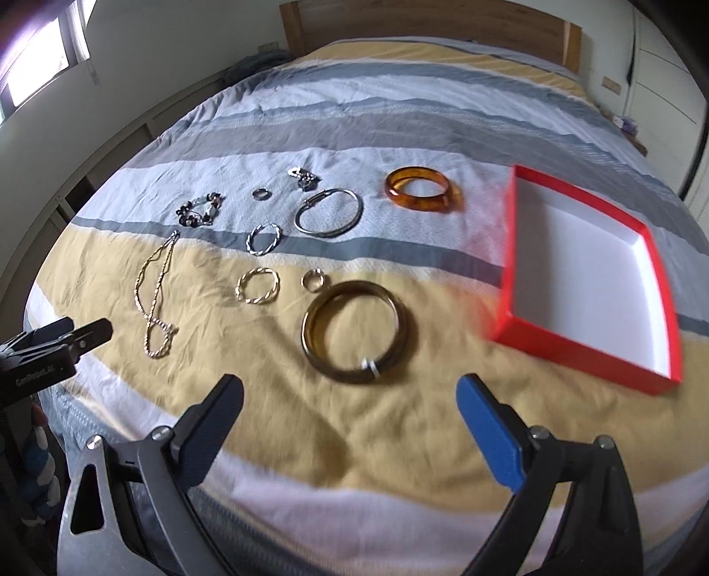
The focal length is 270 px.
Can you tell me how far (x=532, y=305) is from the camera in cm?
18.6

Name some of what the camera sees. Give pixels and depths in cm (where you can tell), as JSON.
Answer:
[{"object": "striped bed", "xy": [399, 443], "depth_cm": 14.5}, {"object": "brown bangle", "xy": [359, 330]}]

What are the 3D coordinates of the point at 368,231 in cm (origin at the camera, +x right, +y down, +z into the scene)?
(1.6, -6.0, 23.9)

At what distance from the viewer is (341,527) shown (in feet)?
0.372

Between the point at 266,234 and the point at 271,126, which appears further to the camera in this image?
the point at 271,126

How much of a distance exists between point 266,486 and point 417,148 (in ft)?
1.299

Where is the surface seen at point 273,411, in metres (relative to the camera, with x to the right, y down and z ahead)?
(-0.050, 0.073, 0.160)

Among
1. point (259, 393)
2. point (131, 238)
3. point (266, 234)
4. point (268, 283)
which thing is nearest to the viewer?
point (259, 393)

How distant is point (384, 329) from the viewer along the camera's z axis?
182 mm

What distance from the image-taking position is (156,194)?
14.35 inches

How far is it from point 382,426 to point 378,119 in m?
0.461

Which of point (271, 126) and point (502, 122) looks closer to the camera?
point (502, 122)

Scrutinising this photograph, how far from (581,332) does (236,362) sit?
27.5cm

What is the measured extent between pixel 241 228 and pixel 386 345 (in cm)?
20.5

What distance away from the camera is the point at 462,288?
0.639ft

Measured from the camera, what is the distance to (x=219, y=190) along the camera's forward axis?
13.06 inches

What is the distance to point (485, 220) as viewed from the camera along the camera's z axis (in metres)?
0.237

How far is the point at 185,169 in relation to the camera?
1.326 ft
